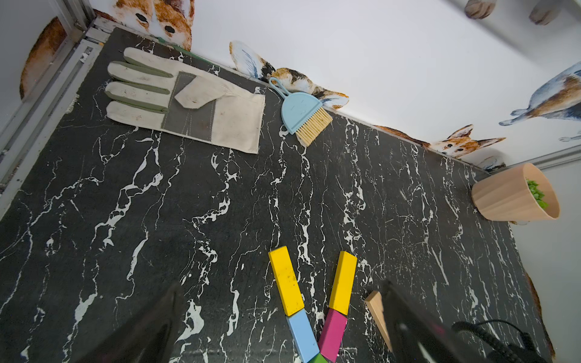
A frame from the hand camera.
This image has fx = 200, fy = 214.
Q: Find the offset of the light blue block from the fingertip point, expressed in the gripper frame.
A: 1.1 in to the right, 9.5 in down, 4.1 in forward
Q: How far would my fingertips travel in a straight line to get to the yellow bar at <287, 284>?
A: 9.5 in
